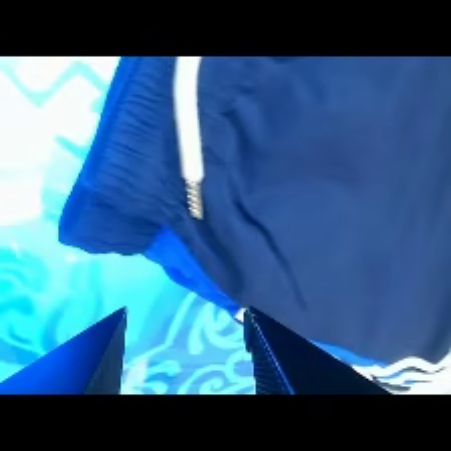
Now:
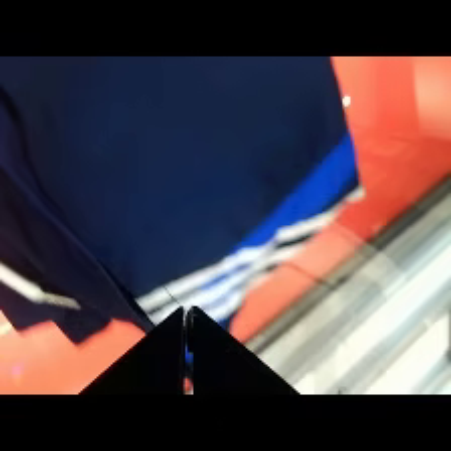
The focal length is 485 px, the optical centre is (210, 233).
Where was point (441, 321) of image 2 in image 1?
out of view
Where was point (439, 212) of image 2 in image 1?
out of view
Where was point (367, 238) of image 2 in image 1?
out of view
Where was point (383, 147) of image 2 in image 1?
out of view
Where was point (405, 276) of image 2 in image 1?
out of view
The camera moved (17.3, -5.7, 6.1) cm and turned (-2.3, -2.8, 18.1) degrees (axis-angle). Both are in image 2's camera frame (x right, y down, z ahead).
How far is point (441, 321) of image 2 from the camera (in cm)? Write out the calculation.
In image 1: out of view, so can't triangulate
Depth ~ 57.5 cm
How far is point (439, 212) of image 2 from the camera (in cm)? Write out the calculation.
In image 1: out of view, so can't triangulate
Depth ~ 51.1 cm
